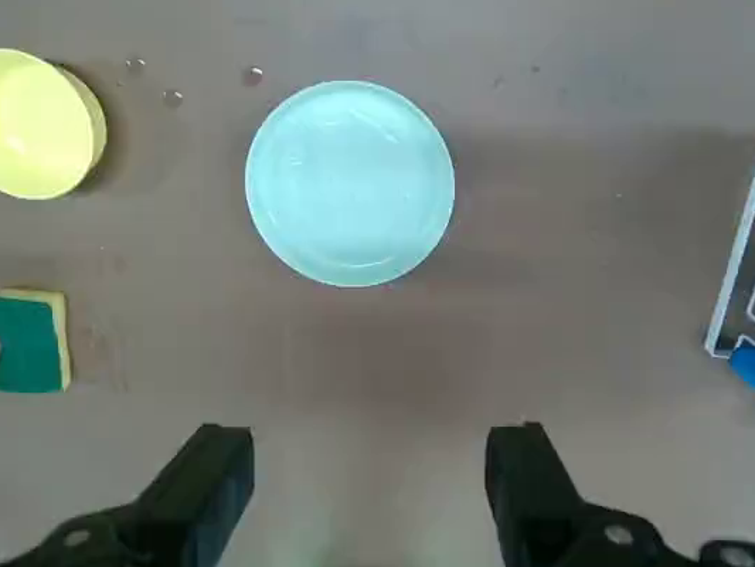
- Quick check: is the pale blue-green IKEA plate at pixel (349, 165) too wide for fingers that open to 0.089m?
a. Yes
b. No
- a
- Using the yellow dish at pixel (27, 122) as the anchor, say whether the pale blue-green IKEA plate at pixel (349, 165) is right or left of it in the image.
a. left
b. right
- b
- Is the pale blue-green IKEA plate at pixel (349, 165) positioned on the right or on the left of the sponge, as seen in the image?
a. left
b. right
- b
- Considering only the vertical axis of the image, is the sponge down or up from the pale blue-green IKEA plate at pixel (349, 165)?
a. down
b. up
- a
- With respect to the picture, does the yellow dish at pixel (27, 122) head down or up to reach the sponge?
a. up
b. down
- b
